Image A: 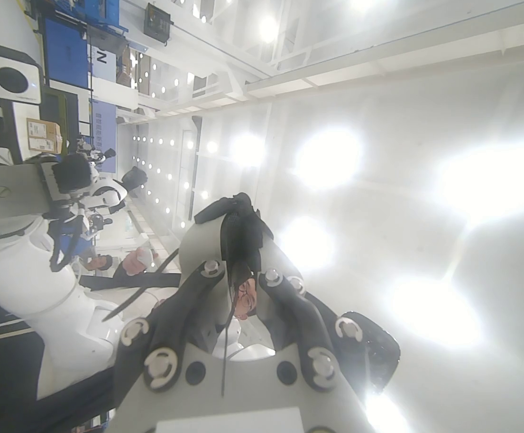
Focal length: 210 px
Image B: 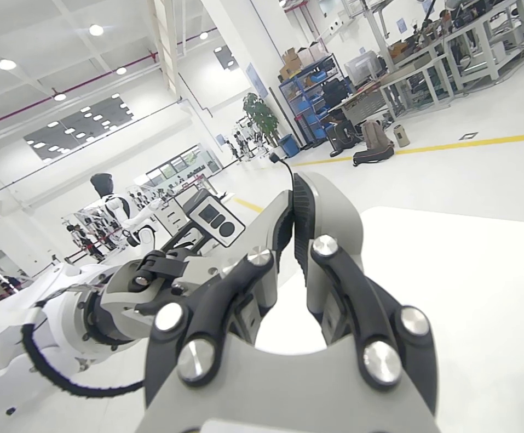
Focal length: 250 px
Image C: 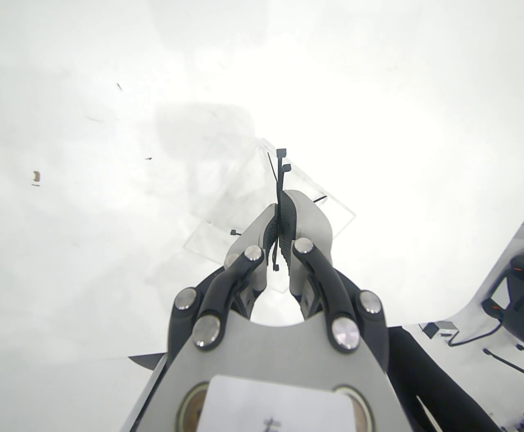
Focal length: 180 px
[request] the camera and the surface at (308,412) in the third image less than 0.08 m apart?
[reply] Yes
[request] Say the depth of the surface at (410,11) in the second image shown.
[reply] 3.89 m
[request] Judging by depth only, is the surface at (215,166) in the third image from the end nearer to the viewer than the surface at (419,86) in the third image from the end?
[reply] No
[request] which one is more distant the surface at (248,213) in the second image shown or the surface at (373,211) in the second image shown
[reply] The surface at (248,213) in the second image shown
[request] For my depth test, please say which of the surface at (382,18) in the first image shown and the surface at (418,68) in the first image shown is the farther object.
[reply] The surface at (382,18) in the first image shown
